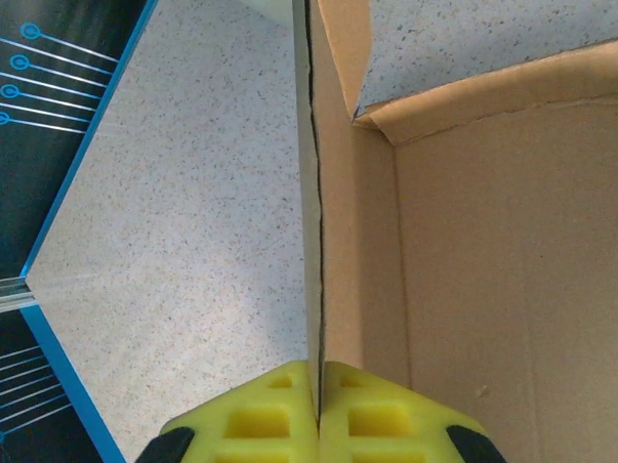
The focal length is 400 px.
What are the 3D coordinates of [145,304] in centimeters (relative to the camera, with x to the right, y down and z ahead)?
(-19.8, 8.8, 48.4)

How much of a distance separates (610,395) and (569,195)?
0.126 metres

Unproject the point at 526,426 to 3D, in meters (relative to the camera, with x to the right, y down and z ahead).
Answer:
(0.145, 0.130, 0.261)

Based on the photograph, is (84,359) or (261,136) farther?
(84,359)

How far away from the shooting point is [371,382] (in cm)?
7.9

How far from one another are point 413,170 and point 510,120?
71 mm

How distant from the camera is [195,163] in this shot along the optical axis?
16.77 inches

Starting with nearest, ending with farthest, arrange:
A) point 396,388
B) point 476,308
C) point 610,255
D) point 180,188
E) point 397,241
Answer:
point 396,388
point 610,255
point 476,308
point 397,241
point 180,188

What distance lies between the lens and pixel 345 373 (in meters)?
0.083

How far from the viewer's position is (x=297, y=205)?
0.366m

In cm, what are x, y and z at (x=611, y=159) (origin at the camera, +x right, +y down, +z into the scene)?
(18.3, -4.4, 23.9)

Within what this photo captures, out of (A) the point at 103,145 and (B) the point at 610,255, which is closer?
(B) the point at 610,255

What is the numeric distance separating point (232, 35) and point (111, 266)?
32.0cm

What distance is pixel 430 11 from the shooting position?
0.970 ft

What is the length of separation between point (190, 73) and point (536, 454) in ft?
1.464

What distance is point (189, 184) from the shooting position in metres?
0.433

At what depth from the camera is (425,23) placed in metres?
0.298

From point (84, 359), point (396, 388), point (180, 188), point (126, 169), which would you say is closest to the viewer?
point (396, 388)

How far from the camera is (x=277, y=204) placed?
0.376 meters

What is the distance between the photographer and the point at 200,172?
1.387 ft

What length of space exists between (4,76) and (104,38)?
0.110 m

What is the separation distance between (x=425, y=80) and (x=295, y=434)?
294 mm

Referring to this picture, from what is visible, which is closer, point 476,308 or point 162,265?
point 476,308
